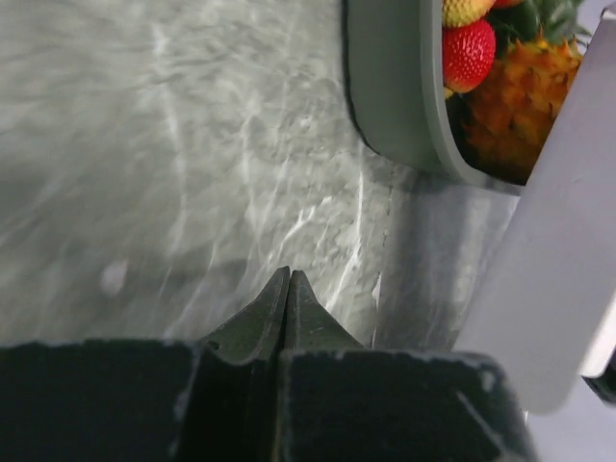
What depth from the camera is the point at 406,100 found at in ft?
0.63

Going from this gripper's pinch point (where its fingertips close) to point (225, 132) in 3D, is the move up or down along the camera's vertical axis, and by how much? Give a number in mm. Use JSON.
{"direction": "up", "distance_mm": 60}

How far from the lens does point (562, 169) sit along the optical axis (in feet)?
0.60

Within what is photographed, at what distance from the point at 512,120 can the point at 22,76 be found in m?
0.29

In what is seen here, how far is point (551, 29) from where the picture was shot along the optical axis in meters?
0.28

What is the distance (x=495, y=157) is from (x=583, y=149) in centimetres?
11.8

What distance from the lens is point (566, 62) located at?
262mm

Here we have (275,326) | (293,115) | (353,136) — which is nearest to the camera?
(275,326)

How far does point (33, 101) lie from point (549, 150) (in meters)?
0.22

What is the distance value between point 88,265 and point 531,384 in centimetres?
18.6

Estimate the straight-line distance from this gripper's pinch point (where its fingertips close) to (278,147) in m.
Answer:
0.07

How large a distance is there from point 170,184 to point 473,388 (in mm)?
133

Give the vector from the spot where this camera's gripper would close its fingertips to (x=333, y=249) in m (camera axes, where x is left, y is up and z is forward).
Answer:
(-0.022, 0.008, 0.072)

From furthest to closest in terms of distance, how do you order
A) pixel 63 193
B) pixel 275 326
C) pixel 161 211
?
pixel 161 211 → pixel 63 193 → pixel 275 326

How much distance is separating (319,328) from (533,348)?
13.2 cm

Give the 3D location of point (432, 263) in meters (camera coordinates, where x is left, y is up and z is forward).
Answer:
(-0.110, -0.026, 0.328)

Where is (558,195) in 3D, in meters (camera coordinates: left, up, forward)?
(-0.121, 0.018, 0.179)

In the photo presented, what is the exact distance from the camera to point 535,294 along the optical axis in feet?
0.57

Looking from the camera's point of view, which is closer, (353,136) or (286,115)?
(286,115)

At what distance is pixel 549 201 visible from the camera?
7.15 inches

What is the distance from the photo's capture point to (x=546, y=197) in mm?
183

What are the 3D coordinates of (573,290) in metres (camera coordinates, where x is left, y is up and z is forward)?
(-0.117, -0.025, 0.164)

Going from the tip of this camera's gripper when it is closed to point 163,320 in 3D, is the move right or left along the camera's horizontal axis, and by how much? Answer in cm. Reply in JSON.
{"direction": "left", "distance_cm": 5.0}

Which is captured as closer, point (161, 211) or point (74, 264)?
point (74, 264)

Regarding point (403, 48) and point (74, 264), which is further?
point (403, 48)

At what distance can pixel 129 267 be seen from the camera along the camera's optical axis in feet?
0.44

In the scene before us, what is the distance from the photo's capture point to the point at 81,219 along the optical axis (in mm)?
121
